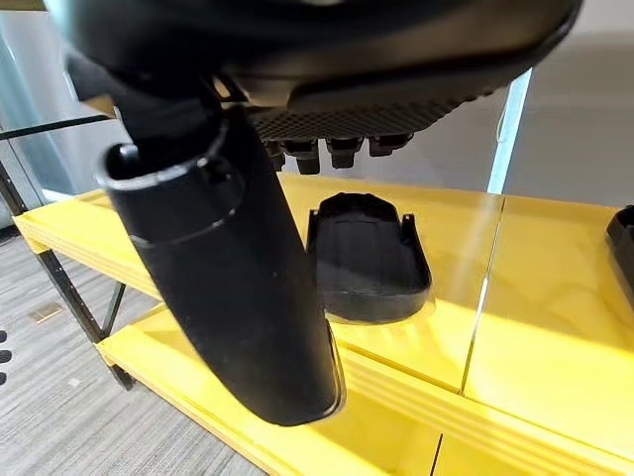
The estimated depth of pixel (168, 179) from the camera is 5.5 centimetres.
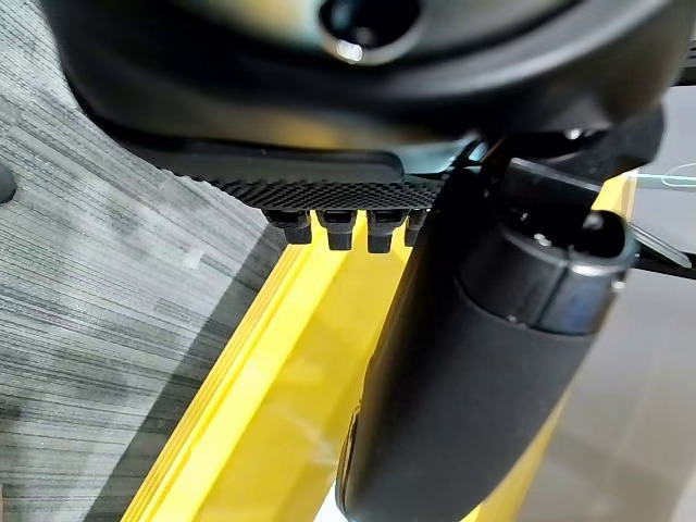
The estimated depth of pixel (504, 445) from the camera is 7.0 centimetres.
